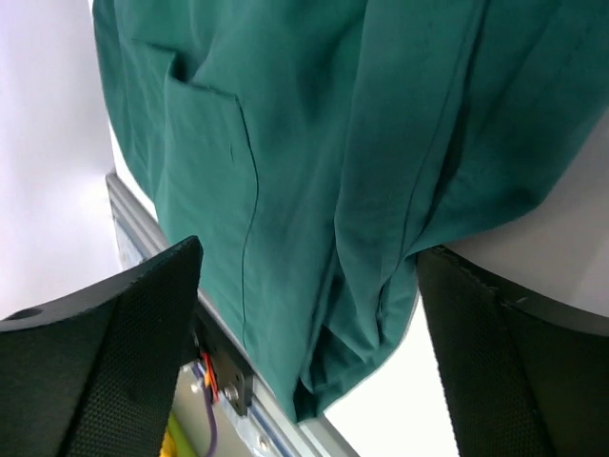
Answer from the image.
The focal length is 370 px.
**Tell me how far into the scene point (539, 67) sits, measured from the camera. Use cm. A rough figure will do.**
9 cm

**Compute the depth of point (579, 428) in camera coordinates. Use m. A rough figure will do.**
0.07 m

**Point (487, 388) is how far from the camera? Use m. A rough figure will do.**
0.10 m

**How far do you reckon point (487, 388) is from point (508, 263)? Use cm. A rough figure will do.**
5 cm

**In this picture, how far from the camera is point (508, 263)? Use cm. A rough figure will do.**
13 cm

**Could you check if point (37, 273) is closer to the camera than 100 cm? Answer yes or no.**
yes

